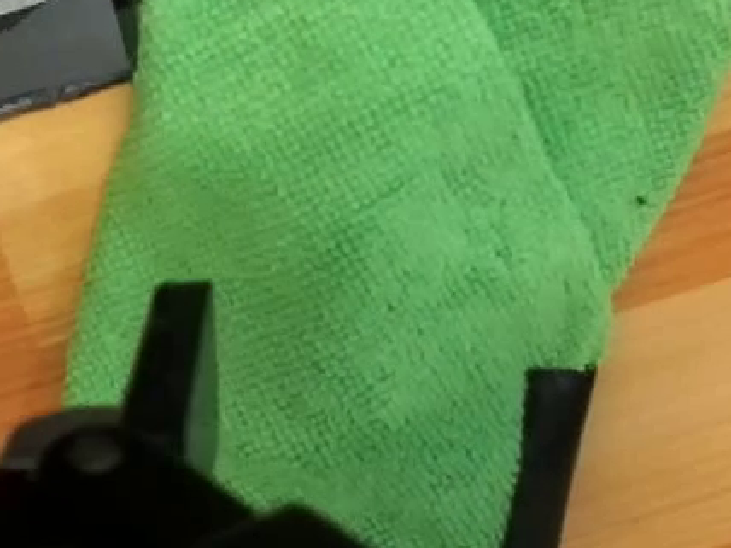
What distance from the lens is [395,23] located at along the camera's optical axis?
0.765 ft

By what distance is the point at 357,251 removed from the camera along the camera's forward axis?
0.796 ft

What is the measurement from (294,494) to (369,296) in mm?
45

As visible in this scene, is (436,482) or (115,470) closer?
(115,470)

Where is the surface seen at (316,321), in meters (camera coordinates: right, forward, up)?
(-0.010, 0.247, -0.009)

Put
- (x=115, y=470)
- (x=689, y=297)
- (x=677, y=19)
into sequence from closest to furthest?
(x=115, y=470) < (x=677, y=19) < (x=689, y=297)

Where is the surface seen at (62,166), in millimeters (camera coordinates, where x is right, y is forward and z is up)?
(-60, 245, 21)

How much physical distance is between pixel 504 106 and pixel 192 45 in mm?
61

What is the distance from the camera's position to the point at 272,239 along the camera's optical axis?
241 millimetres

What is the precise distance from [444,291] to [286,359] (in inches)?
1.34

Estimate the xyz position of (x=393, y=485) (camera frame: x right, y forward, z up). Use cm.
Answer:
(0.6, 26.0, -4.3)

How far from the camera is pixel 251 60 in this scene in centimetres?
23.3

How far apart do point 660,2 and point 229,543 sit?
0.541ft

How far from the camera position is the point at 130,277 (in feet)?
0.80

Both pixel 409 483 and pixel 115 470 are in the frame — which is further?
pixel 409 483

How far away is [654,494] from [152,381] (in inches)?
6.85

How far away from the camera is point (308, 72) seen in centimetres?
23.4

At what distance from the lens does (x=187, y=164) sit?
237 mm

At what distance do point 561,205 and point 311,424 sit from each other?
66mm

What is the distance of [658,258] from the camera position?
260 millimetres

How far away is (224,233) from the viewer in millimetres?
241

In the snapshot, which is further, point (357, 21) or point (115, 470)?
point (357, 21)

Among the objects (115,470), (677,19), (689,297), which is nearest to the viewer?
(115,470)
